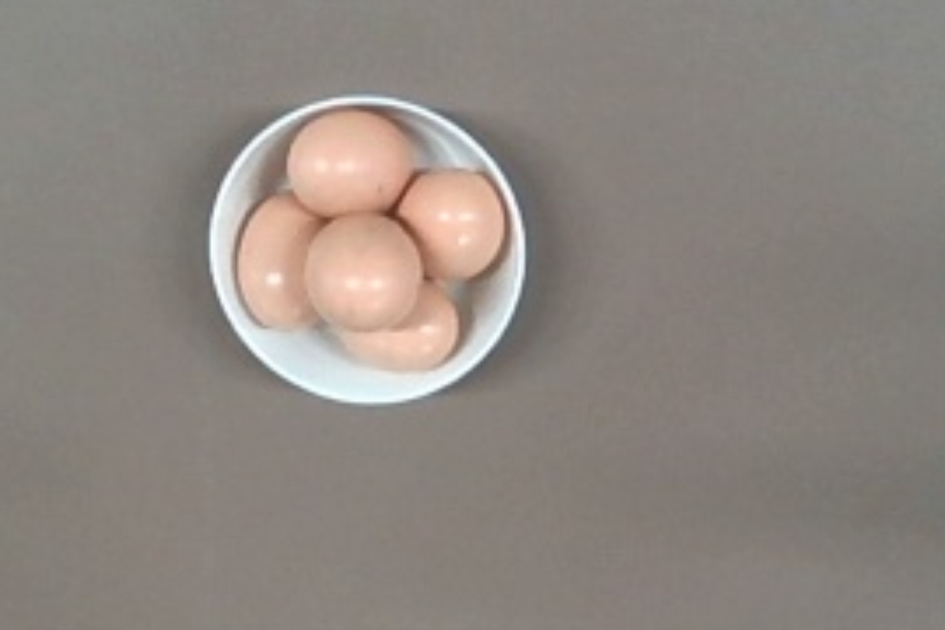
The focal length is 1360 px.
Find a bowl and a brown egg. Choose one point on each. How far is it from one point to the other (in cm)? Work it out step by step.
Bowl: at (309, 358), depth: about 53.9 cm
Brown egg: at (365, 267), depth: about 49.3 cm
Gap across the image: about 3.9 cm
Depth gap = 53.9 - 49.3 = 4.6 cm
Total distance = sqrt(gap across the image^2 + depth gap^2) = sqrt(3.9^2 + 4.6^2) = 6.0 cm
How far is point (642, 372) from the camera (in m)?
0.57
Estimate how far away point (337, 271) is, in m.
0.50
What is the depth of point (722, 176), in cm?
54.2
